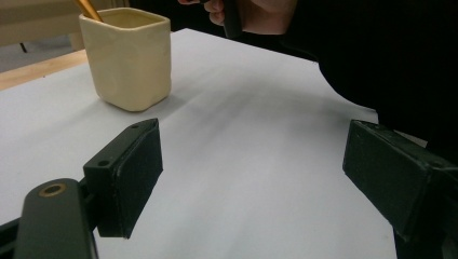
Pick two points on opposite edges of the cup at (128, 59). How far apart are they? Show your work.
Physical size ≈ 9.8 cm
Edge pixels: (88, 59), (170, 59)
Apparent size = 170 − 88 = 82 px
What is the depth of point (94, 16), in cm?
27.1
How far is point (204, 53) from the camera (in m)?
0.515
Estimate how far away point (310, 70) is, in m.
0.508
